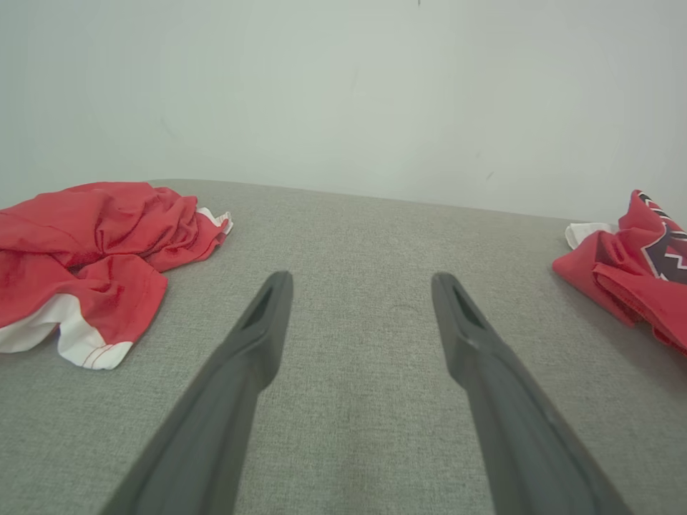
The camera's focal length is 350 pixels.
Question: Which one is more distant from the lens: the spot at (575, 274) or the spot at (214, 33)?
Answer: The more distant is the spot at (214, 33).

Question: Given the spot at (50, 205) and the spot at (278, 230), return the one farther from the camera.
Answer: The spot at (278, 230) sits farther back.

Question: The spot at (226, 239) or the spot at (1, 423), which one's closer?
Answer: The spot at (1, 423) is closer to the camera.

Question: Estimate how far from the lens the spot at (237, 369) is. Answer in centimeters.
Answer: It's roughly 7.2 centimeters from the lens.

Question: The spot at (50, 205) to the spot at (214, 33), how far? Answer in centimeters.
Answer: Approximately 42.4 centimeters.

Question: How much is the distance from the spot at (226, 239) to the spot at (278, 230)? Answer in centimeters.
Answer: About 5.2 centimeters apart.

Question: Give an estimate of the distance between the spot at (237, 369) and the spot at (1, 423). Answer in centimeters.
Answer: About 20.8 centimeters.

